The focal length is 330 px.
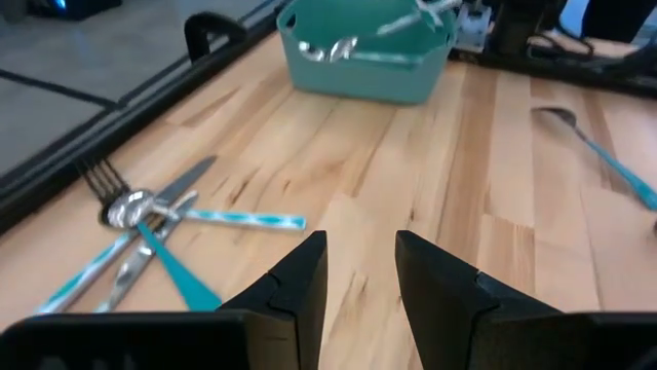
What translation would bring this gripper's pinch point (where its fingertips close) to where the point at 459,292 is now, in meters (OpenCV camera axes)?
(0.015, 0.002, -0.044)

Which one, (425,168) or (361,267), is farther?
(425,168)

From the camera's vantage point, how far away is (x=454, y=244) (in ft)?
0.890

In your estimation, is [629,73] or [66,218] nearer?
[66,218]

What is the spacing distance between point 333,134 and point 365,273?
171 millimetres

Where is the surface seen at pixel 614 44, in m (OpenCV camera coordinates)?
(0.469, -0.238, 0.547)

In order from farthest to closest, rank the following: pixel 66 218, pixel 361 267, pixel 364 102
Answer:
pixel 364 102 > pixel 66 218 > pixel 361 267

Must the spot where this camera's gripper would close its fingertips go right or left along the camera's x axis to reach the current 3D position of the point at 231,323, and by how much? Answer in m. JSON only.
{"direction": "left", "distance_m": 0.021}

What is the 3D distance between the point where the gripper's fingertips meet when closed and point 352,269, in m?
0.149

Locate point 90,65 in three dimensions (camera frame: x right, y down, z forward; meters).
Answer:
(-1.516, -0.771, 2.069)

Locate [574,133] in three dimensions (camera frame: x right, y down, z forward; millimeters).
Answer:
(279, -63, 379)

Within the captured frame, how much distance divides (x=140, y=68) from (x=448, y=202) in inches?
91.56

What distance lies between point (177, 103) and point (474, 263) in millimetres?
361

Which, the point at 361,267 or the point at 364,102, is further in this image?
the point at 364,102

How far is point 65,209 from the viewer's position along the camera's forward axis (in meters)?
0.281

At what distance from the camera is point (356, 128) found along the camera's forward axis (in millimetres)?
372

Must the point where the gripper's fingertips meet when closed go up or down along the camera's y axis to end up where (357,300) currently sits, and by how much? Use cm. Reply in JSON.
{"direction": "down", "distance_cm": 6.1}

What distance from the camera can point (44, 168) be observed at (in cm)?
28.9

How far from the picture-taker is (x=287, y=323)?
0.052 m

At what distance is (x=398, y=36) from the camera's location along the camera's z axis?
0.436m

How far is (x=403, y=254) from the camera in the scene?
94 millimetres

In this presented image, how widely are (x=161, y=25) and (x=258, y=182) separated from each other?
2796 mm

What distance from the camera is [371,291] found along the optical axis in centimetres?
24.1

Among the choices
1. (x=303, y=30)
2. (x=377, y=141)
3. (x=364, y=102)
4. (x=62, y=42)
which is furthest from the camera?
(x=62, y=42)

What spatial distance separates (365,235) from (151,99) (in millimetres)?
288

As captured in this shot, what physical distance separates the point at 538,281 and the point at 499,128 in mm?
193

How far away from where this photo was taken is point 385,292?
0.788 feet
